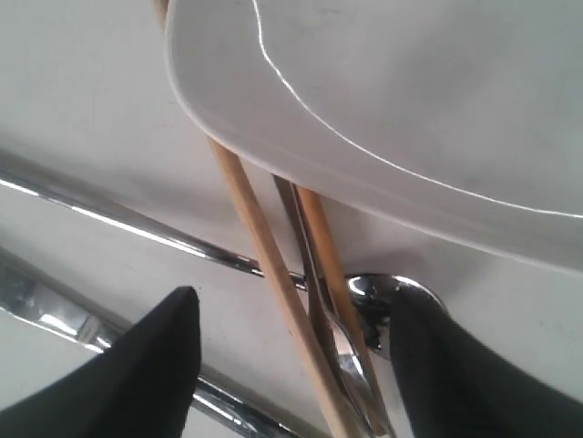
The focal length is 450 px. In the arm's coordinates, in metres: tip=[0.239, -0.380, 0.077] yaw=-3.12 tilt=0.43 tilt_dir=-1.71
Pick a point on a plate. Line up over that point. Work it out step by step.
Plate: pixel (430, 114)
Where the gripper would land: (287, 298)
Gap right in the image ≈ 0.055 m
Gap up in the image ≈ 0.068 m
Image right, in the arm's axes = (cos(yaw), sin(yaw)) = (cos(-3.12), sin(-3.12)) = (-1.000, -0.022)
Image up, in the arm's axes = (-sin(yaw), cos(yaw)) = (0.022, -1.000)
Move = gap right × image right + gap up × image up = 0.055 × (-1.000, -0.022) + 0.068 × (0.022, -1.000) = (-0.054, -0.069) m
New position = tip + move = (0.239, -0.380) + (-0.054, -0.069) = (0.185, -0.449) m
Distance to move = √((-0.054)² + (-0.069)²) = 0.088 m
Lined up already (within 0.02 m)? 0.088 ≥ 0.02, so no
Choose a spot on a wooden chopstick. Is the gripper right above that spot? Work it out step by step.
Wooden chopstick: pixel (331, 264)
Where the gripper would land: (287, 298)
Gap right in the image ≈ 0.016 m
Gap up in the image ≈ 0.012 m
Image right, in the arm's axes = (cos(yaw), sin(yaw)) = (cos(-3.12), sin(-3.12)) = (-1.000, -0.022)
Image up, in the arm's axes = (-sin(yaw), cos(yaw)) = (0.022, -1.000)
Move = gap right × image right + gap up × image up = 0.016 × (-1.000, -0.022) + 0.012 × (0.022, -1.000) = (-0.016, -0.012) m
New position = tip + move = (0.239, -0.380) + (-0.016, -0.012) = (0.223, -0.392) m
Distance to move = √((-0.016)² + (-0.012)²) = 0.02000 m
Lined up (within 0.02 m)? 0.02000 ≥ 0.02, so no
